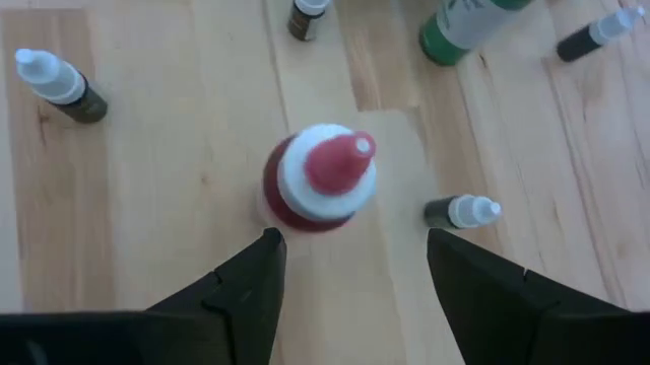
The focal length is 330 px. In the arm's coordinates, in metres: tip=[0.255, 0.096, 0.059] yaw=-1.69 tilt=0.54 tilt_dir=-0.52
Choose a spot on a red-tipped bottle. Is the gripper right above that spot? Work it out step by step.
Red-tipped bottle: at (319, 170)
Spot straight below the gripper: (313, 236)
Gap right in the image ≈ -0.019 m
Gap up in the image ≈ 0.019 m
Image right, in the arm's axes = (cos(yaw), sin(yaw)) = (cos(-1.69), sin(-1.69)) = (-0.119, -0.993)
Image up, in the arm's axes = (-sin(yaw), cos(yaw)) = (0.993, -0.119)
Move = gap right × image right + gap up × image up = -0.019 × (-0.119, -0.993) + 0.019 × (0.993, -0.119) = (0.021, 0.017) m
Goal = tip + move = (0.255, 0.096) + (0.021, 0.017) = (0.276, 0.113) m
Distance to move = √(0.021² + 0.017²) = 0.027 m
Lined up (within 0.02 m)? 0.027 ≥ 0.02, so no
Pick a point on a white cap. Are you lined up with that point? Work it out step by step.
White cap: at (474, 212)
Spot straight below the gripper: (313, 236)
Gap right in the image ≈ 0.074 m
Gap up in the image ≈ 0.012 m
Image right, in the arm's axes = (cos(yaw), sin(yaw)) = (cos(-1.69), sin(-1.69)) = (-0.119, -0.993)
Image up, in the arm's axes = (-sin(yaw), cos(yaw)) = (0.993, -0.119)
Move = gap right × image right + gap up × image up = 0.074 × (-0.119, -0.993) + 0.012 × (0.993, -0.119) = (0.003, -0.075) m
Goal = tip + move = (0.255, 0.096) + (0.003, -0.075) = (0.258, 0.021) m
Distance to move = √(0.003² + (-0.075)²) = 0.075 m
Lined up (within 0.02 m)? 0.075 ≥ 0.02, so no
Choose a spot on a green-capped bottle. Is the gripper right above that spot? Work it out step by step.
Green-capped bottle: at (468, 19)
Spot straight below the gripper: (313, 236)
Gap right in the image ≈ 0.079 m
Gap up in the image ≈ 0.119 m
Image right, in the arm's axes = (cos(yaw), sin(yaw)) = (cos(-1.69), sin(-1.69)) = (-0.119, -0.993)
Image up, in the arm's axes = (-sin(yaw), cos(yaw)) = (0.993, -0.119)
Move = gap right × image right + gap up × image up = 0.079 × (-0.119, -0.993) + 0.119 × (0.993, -0.119) = (0.109, -0.093) m
Goal = tip + move = (0.255, 0.096) + (0.109, -0.093) = (0.364, 0.003) m
Distance to move = √(0.109² + (-0.093)²) = 0.143 m
Lined up (within 0.02 m)? 0.143 ≥ 0.02, so no
